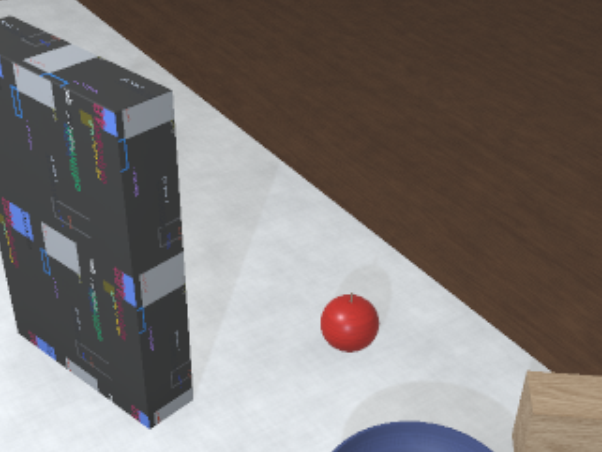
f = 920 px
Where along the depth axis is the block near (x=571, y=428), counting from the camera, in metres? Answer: 0.757 m
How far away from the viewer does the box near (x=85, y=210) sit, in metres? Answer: 0.751 m
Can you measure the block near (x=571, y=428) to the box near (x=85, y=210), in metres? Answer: 0.439 m
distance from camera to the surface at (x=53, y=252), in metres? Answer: 0.819 m
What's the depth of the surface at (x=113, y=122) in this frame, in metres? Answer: 0.671 m
